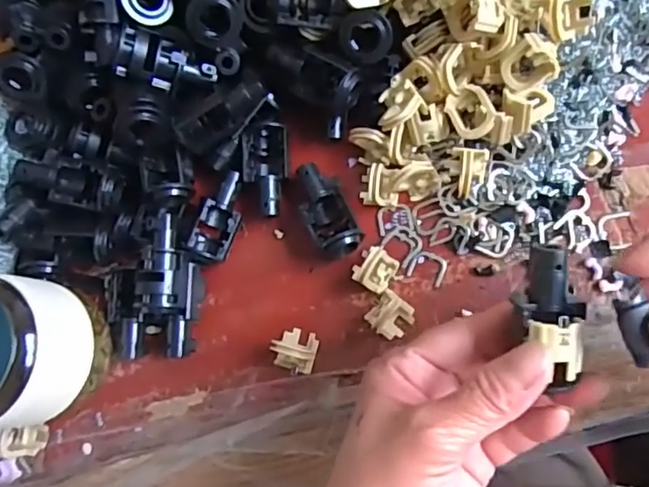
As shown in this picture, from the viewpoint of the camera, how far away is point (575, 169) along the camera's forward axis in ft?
0.957

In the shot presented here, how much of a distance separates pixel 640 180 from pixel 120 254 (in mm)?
288

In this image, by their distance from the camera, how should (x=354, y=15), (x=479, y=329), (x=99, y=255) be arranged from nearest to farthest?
(x=479, y=329) < (x=354, y=15) < (x=99, y=255)

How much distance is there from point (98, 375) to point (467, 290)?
209mm

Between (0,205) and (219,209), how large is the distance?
11.9 centimetres

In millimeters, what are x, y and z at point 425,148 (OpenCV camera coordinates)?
(55, -52, 309)

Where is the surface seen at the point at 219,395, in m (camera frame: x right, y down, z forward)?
(-0.059, 0.085, 0.321)

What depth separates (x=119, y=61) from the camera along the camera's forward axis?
0.927 feet

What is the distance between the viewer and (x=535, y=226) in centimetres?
29.2

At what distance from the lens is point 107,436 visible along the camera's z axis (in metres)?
0.331

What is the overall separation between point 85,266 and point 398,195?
0.193 metres

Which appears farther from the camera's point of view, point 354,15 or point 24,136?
point 24,136

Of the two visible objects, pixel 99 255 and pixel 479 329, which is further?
pixel 99 255

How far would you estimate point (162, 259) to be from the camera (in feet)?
1.007

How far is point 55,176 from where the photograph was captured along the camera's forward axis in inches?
12.25

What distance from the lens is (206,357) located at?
0.326m

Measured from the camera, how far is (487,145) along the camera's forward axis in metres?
0.298

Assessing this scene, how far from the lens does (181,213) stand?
325mm

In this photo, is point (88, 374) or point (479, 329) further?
point (88, 374)

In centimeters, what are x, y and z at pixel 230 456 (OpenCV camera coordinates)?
(-4.8, 11.1, 29.7)

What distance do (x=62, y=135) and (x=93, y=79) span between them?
0.123 ft

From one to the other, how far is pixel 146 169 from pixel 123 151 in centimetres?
2.5

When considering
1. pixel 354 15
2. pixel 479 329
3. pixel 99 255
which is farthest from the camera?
pixel 99 255
